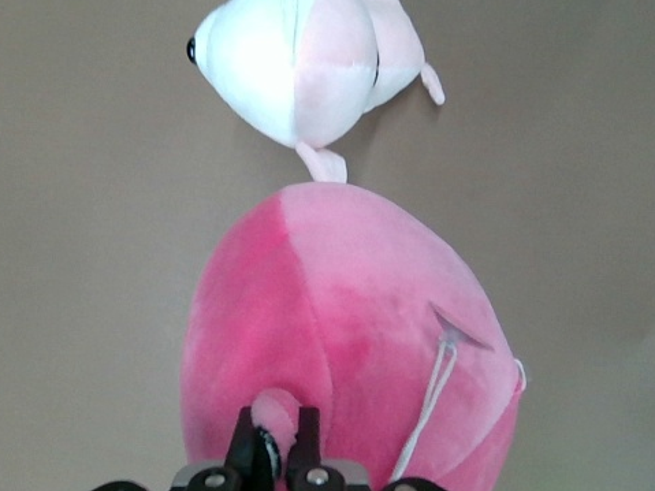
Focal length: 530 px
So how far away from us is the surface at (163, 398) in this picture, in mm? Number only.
603
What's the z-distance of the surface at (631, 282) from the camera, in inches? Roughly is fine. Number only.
20
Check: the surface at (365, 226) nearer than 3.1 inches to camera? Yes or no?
No.
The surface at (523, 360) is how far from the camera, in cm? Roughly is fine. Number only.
56
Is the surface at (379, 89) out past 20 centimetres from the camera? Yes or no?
Yes.
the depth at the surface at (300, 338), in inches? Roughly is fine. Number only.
6
